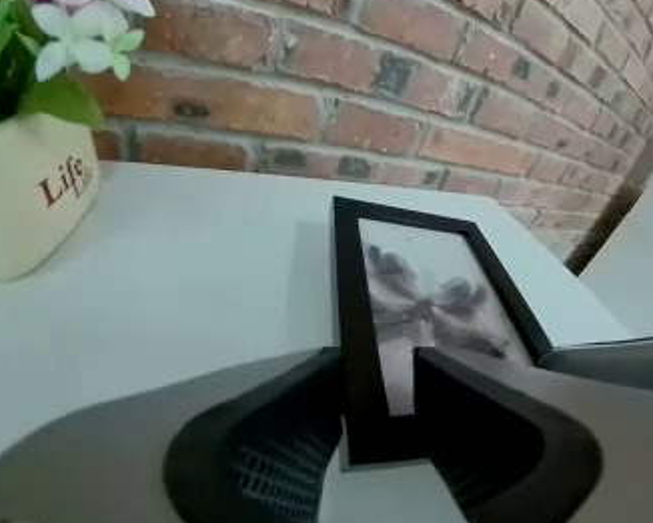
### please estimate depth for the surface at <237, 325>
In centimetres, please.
roughly 16.0 cm

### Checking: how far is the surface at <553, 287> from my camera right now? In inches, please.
roughly 9.9 in

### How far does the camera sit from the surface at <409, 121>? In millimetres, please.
roughly 297 mm

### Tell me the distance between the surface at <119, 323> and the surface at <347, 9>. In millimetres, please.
roughly 276 mm

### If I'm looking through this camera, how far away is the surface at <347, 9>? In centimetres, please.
roughly 20.1 cm

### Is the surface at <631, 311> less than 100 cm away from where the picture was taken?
yes

